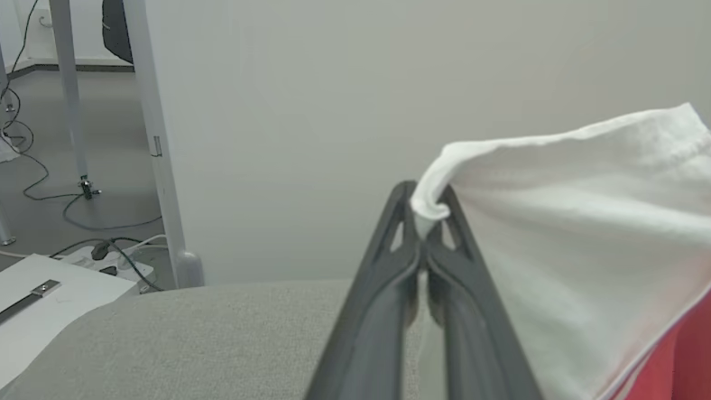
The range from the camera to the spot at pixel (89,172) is 58.4 in.
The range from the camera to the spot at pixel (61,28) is 46.6 in.
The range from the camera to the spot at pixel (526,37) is 22.3 in.
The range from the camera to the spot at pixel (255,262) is 30.2 in.
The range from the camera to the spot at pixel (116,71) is 100.3 in.
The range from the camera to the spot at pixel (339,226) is 28.5 in.
